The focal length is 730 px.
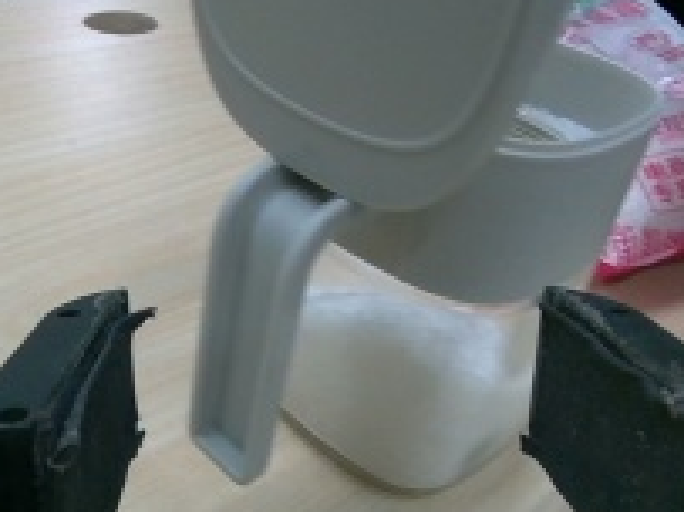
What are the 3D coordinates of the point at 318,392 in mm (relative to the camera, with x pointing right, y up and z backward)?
(-7, -37, -195)

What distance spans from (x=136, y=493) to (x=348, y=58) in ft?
0.403

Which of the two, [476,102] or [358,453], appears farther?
[358,453]

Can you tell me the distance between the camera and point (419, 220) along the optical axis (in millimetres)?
151

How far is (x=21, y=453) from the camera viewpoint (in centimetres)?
6.6

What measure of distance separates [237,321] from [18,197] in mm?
179

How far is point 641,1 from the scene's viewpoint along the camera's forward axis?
41.0cm

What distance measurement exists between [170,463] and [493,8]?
0.143 m

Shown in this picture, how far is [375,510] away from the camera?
7.49 inches

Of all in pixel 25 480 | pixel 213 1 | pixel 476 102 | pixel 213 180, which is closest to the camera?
pixel 25 480

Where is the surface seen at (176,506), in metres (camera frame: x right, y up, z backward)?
(-0.042, -0.064, -0.181)

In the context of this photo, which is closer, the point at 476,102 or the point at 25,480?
the point at 25,480

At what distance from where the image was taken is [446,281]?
155 mm

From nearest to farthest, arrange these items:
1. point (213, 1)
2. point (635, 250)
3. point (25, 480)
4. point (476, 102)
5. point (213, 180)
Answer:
point (25, 480)
point (476, 102)
point (213, 1)
point (635, 250)
point (213, 180)

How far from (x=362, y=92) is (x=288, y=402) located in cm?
10.8

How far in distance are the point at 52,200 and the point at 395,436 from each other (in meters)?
0.180

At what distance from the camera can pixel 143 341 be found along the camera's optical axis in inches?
8.99

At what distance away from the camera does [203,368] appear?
159mm

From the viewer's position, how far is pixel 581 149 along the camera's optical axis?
0.146m

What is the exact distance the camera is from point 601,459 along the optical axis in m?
0.088

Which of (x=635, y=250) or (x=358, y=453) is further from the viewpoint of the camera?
(x=635, y=250)

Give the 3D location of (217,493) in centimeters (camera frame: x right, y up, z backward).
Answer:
(-3.3, -6.2, -18.6)

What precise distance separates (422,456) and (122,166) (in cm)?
19.8
